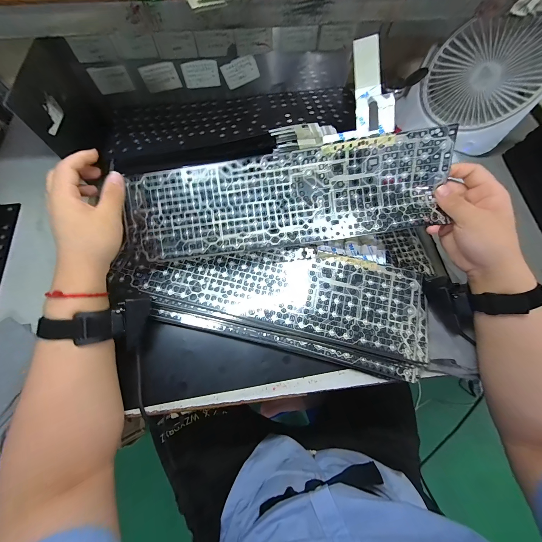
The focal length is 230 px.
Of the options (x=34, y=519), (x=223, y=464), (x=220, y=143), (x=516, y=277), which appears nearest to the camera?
(x=34, y=519)

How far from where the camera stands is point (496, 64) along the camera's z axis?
0.357m

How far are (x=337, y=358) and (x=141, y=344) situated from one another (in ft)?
0.874

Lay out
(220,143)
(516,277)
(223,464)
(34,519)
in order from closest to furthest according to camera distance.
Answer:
(34,519)
(516,277)
(220,143)
(223,464)

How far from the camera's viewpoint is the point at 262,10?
9.34 inches

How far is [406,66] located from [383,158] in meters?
0.596

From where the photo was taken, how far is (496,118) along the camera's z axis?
417 millimetres

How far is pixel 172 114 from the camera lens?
0.443m

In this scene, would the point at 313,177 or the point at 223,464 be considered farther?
the point at 223,464

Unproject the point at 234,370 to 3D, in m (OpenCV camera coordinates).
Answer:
(-0.051, 0.138, 0.321)

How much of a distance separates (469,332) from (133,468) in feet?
2.254

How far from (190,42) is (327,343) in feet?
1.658

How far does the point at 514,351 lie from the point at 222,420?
1.624ft

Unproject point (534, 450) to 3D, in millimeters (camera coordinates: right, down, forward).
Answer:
(310, 212, 275)

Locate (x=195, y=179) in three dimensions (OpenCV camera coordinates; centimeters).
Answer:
(-10.3, -12.4, 31.8)

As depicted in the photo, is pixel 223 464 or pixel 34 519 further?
pixel 223 464

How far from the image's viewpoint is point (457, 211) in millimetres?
283

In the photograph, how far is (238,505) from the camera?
41.2 cm

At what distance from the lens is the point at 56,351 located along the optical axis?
0.245 m

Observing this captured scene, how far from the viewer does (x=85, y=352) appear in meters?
0.261

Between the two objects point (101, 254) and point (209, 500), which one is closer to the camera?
point (101, 254)

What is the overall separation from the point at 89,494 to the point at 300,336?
0.272 m

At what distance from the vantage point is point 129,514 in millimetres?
462
